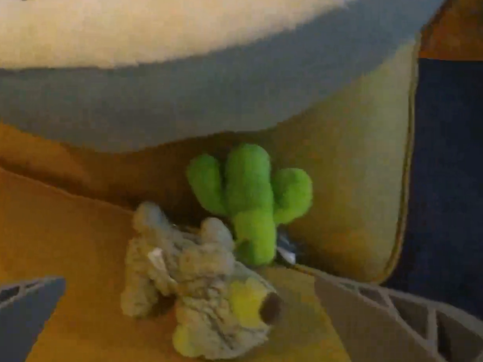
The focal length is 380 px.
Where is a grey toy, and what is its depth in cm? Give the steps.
Pixel: (197, 298)
Endpoints: (184, 356), (217, 218)
Size in the image = sqrt((217 - 184)**2 + (356 - 218)**2) = 142 px
True size ~ 8.9 cm
Depth = focal length * true size / size in the image = 380 * 8.9 / 142 = 23.8 cm
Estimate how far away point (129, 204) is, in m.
0.374
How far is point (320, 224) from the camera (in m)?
0.333
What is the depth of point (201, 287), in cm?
22.3
